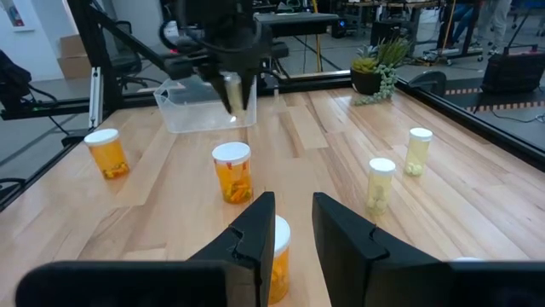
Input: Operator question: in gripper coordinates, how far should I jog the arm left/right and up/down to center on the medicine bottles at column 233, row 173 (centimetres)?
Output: Left 5.6cm, then down 7.6cm
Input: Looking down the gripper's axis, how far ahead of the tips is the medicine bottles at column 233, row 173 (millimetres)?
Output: About 197mm
